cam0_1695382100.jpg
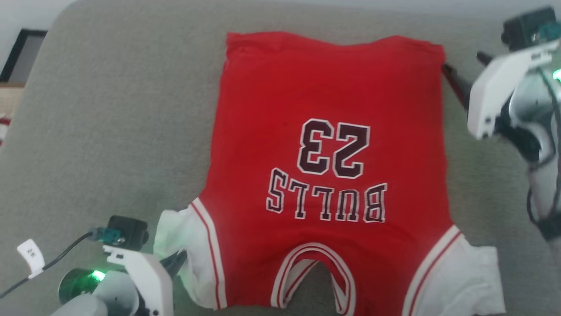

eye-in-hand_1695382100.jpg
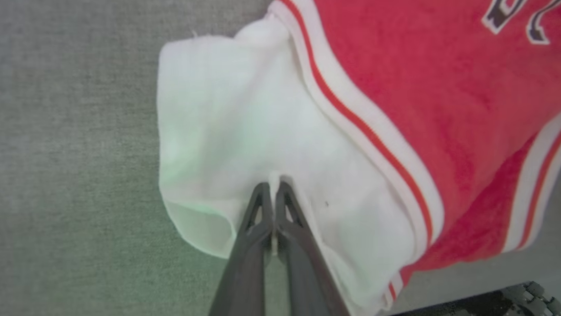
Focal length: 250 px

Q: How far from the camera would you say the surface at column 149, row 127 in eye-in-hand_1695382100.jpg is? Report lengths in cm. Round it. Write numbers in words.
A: eleven centimetres
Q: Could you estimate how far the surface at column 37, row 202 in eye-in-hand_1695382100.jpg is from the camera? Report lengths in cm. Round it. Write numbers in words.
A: ten centimetres
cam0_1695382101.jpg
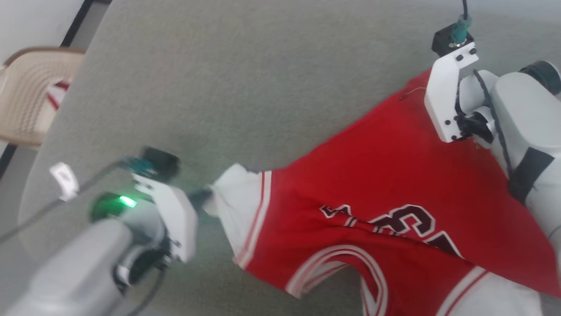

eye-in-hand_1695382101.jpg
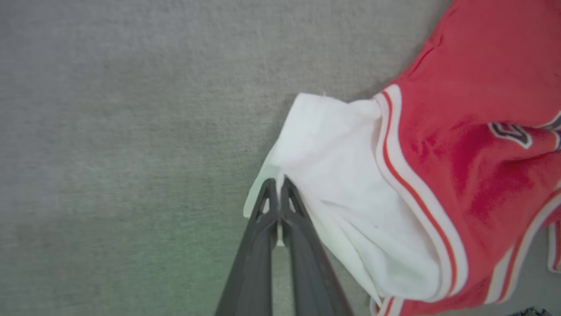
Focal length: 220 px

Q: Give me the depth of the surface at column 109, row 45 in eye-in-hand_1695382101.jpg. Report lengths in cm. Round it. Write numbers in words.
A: twelve centimetres
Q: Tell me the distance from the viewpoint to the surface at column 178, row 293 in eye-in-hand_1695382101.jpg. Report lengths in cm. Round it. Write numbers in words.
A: twelve centimetres
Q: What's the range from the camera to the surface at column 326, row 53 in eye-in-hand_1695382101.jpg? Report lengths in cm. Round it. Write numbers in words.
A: fourteen centimetres
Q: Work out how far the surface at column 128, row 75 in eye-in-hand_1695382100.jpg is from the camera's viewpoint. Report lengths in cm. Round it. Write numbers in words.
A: ten centimetres
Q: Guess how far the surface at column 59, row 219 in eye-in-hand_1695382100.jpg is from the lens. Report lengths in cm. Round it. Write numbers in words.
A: eleven centimetres
